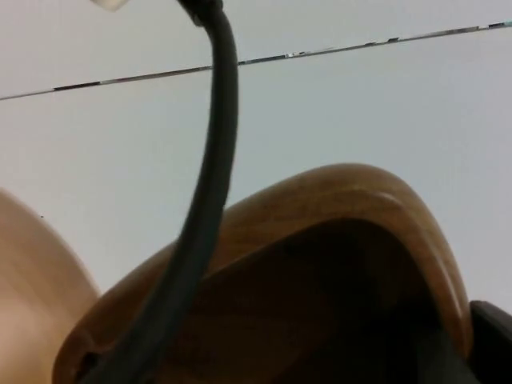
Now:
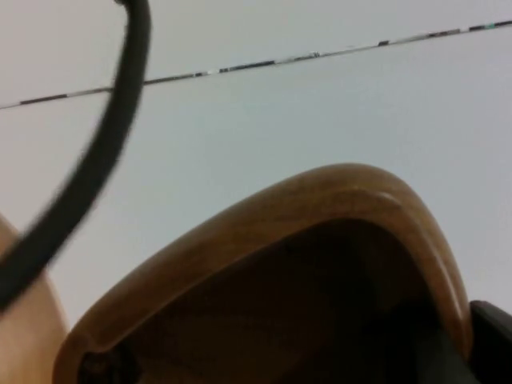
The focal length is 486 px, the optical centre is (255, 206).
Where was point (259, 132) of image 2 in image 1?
[289, 118]
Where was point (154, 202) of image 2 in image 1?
[182, 185]
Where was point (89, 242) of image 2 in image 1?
[117, 222]
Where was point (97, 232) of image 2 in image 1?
[125, 213]
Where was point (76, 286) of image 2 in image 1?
[103, 265]
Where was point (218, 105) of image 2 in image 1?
[249, 90]
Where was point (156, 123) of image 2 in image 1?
[186, 107]
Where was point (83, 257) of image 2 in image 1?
[111, 237]
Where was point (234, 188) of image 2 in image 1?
[262, 173]
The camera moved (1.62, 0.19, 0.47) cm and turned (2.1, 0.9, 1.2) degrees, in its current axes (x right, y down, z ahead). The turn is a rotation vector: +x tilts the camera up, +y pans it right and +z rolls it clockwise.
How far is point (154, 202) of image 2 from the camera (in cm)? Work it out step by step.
Same point in image 1: (182, 185)
Lens distortion: small
With the camera's turn undone = (182, 185) rotated by (-2.1, -0.9, -1.2) degrees = (174, 204)
Disparity in x = 174 − 154 = 20 px
Pixels from centre = 174 − 255 = -81 px
Depth = (focal length × move right − pixels from centre × move ahead) ÷ disparity = (486 × 1.62 − (-81) × 0.47) ÷ 20 = (787.32 − (-38.07)) ÷ 20 = 825.39 ÷ 20 = 41.3 cm
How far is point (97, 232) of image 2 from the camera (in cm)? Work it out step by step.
Same point in image 1: (125, 213)
Lens distortion: small
With the camera's turn undone = (125, 213) rotated by (-2.1, -0.9, -1.2) degrees = (117, 234)
Disparity in x = 117 − 97 = 20 px
Pixels from centre = 117 − 255 = -138 px
Depth = (focal length × move right − pixels from centre × move ahead) ÷ disparity = (486 × 1.62 − (-138) × 0.47) ÷ 20 = (787.32 − (-64.86)) ÷ 20 = 852.18 ÷ 20 = 42.6 cm
